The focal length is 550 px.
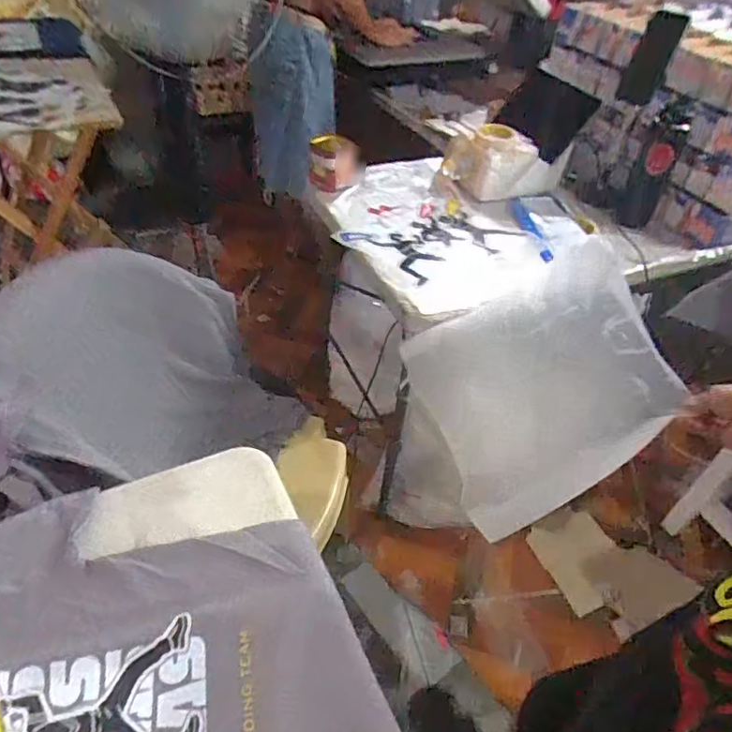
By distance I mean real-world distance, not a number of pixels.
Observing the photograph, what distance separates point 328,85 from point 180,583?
5.779 ft

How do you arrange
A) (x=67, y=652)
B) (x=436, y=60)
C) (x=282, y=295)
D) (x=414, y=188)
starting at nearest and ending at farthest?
(x=67, y=652), (x=414, y=188), (x=436, y=60), (x=282, y=295)

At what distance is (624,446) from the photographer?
74.1 centimetres

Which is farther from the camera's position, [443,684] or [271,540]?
[443,684]

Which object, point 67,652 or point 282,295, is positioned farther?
point 282,295

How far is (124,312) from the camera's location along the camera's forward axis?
1056 millimetres

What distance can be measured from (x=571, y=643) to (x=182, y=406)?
3.554ft

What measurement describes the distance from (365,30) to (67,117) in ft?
3.531

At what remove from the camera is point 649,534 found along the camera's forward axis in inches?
59.47

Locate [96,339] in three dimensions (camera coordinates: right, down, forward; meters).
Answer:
(-0.505, -0.049, 1.028)

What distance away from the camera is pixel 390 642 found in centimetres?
131.8

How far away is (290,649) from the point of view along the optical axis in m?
0.555

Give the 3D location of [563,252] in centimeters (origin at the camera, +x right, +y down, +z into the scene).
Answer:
(46.4, -26.6, 128.8)

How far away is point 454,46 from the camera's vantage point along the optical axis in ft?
6.346

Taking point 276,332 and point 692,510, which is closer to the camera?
point 692,510

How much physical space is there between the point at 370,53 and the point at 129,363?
157.2 cm

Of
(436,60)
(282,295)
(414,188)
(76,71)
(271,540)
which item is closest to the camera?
(271,540)

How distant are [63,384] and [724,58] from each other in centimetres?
142.1

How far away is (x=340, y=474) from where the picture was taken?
109.7 centimetres

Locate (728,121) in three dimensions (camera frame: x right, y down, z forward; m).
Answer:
(0.752, -0.507, 1.142)

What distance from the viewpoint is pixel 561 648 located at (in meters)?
1.319

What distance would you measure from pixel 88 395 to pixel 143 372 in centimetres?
11.4

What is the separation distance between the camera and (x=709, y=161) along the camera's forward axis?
1.186 metres
